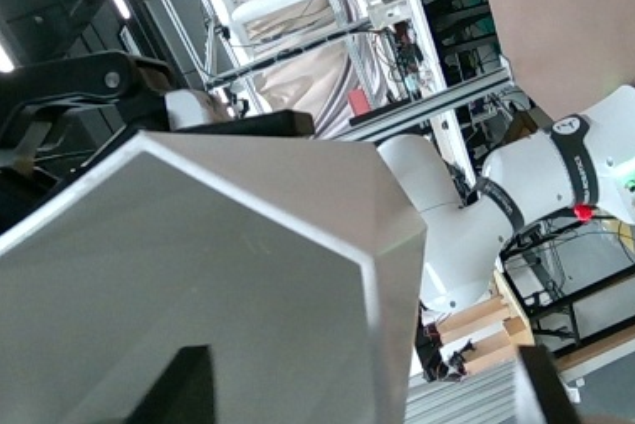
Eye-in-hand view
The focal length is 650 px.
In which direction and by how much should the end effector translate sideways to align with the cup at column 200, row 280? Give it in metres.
left: 0.043 m

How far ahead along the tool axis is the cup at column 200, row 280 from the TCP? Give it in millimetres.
10 mm

